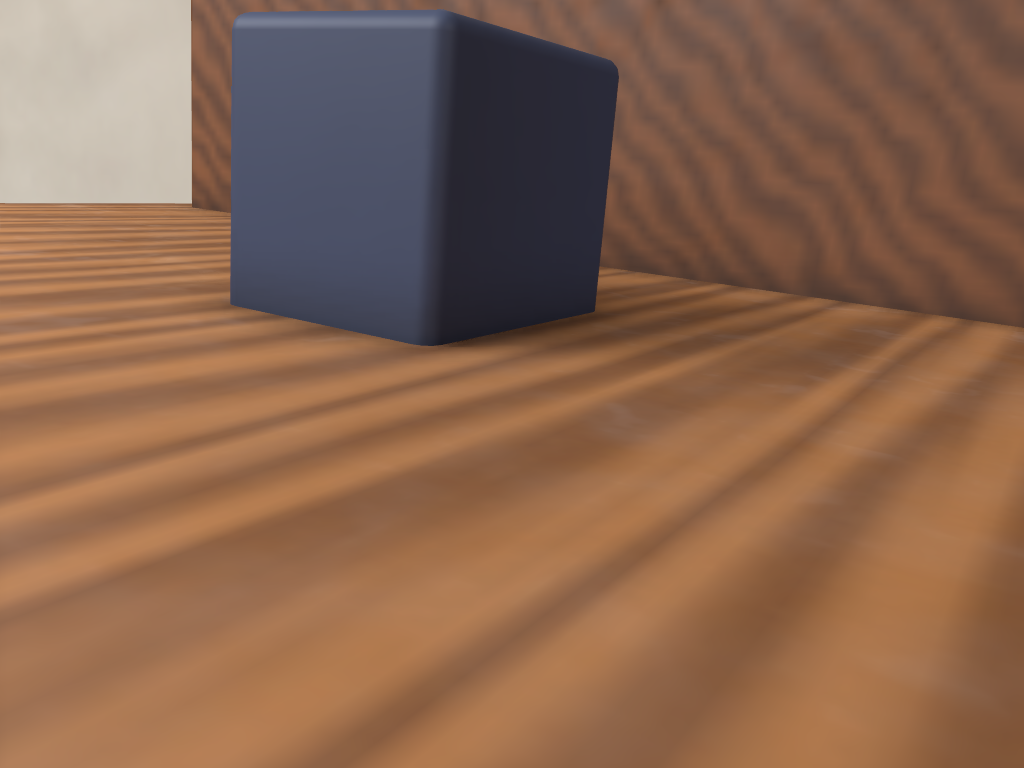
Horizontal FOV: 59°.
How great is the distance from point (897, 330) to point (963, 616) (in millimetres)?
433

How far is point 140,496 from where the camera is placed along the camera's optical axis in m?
0.228

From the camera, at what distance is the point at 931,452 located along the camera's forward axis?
12.73 inches

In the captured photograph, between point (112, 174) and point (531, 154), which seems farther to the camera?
point (112, 174)

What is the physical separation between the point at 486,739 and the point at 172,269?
20.58 inches

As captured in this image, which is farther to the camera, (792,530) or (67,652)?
(792,530)

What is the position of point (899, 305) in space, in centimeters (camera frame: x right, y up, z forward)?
(29.6, 6.0, 69.8)

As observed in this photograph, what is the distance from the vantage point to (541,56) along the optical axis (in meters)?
0.461

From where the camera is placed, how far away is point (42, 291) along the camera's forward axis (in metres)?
0.487

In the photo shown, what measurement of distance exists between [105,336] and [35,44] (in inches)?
68.73

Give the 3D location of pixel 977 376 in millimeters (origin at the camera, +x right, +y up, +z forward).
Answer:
(237, 4, 466)

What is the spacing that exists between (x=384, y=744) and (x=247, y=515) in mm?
95

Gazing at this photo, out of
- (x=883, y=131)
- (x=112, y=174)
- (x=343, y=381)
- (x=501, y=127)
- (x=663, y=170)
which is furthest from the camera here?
(x=112, y=174)

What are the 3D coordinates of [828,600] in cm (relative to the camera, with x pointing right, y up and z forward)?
(7.0, -4.8, 20.2)

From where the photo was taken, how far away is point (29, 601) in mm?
174

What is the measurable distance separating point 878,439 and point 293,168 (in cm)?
29.8

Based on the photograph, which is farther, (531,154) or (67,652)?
(531,154)

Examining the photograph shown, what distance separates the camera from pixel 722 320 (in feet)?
1.895

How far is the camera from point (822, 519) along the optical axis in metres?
0.250

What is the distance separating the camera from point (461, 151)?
0.419m

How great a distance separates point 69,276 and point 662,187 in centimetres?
47.1

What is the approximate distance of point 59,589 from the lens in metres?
0.179

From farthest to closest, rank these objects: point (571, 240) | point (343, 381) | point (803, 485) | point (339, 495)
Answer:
point (571, 240) > point (343, 381) > point (803, 485) > point (339, 495)
